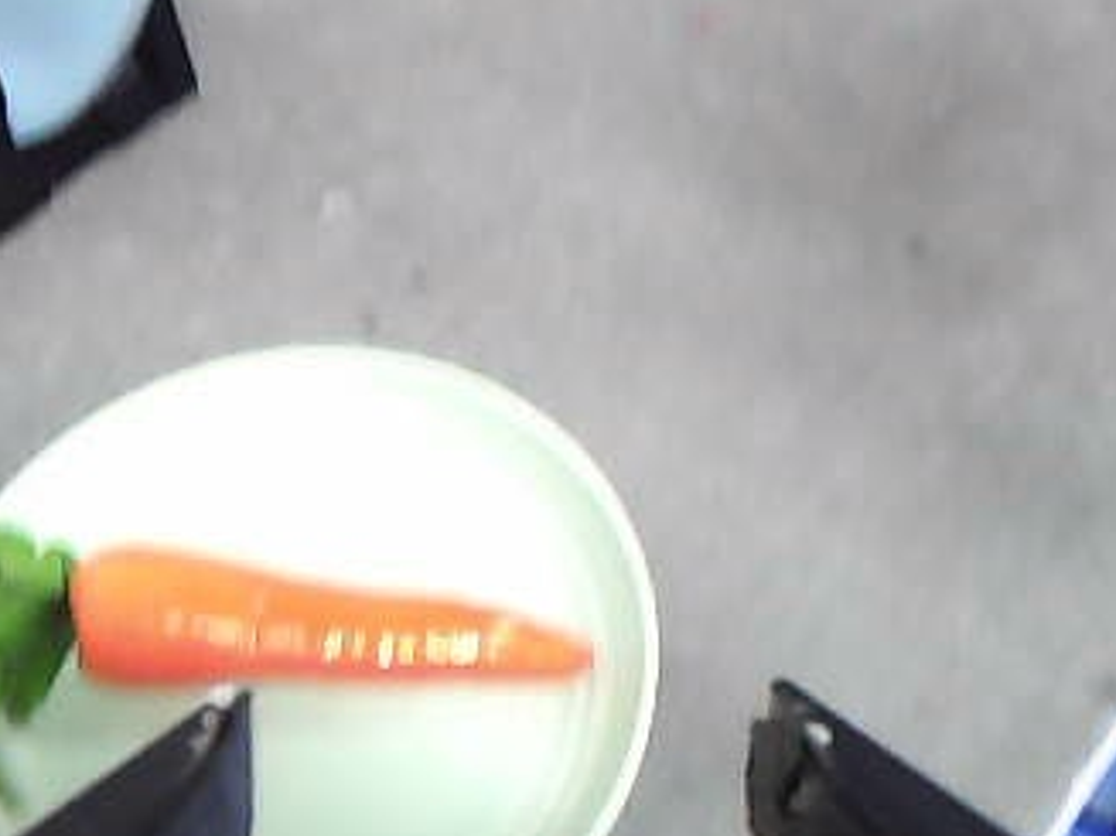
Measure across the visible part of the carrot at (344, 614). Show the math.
Real span ≈ 12.2 cm
Edges: (73, 614), (517, 614)
Apparent span = 517 - 73 = 444 px
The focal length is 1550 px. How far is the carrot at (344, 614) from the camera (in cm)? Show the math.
Distance from the camera = focal length × real span / apparent span = 1550 × 12.2 / 444 = 42.6 cm
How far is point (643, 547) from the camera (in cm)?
45.8
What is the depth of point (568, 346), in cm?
50.1
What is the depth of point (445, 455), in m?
0.48
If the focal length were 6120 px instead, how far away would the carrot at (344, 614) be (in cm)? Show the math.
Distance from the camera = focal length × real span / apparent span = 6120 × 12.2 / 444 = 168.2 cm
